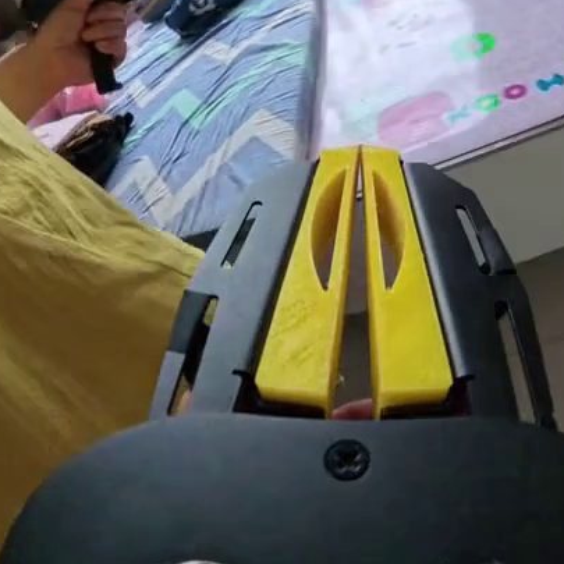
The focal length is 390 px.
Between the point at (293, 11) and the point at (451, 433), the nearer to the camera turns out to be the point at (451, 433).
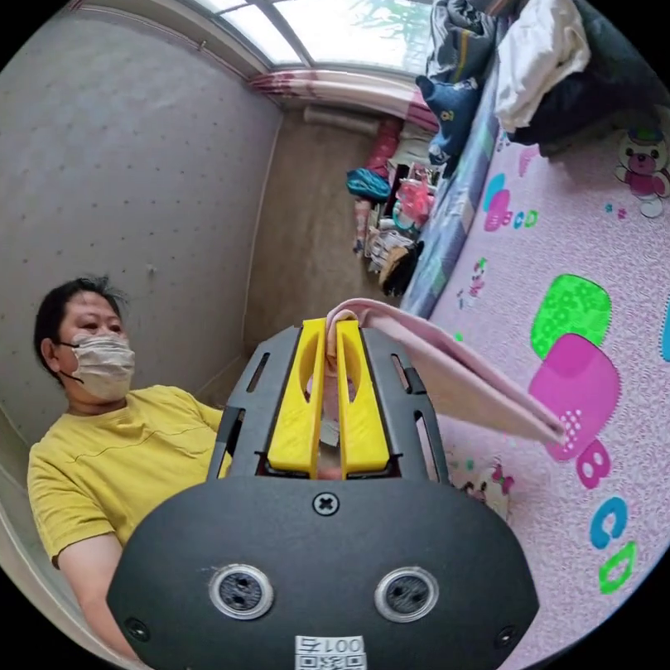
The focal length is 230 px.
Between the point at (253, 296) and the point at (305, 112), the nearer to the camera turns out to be the point at (305, 112).
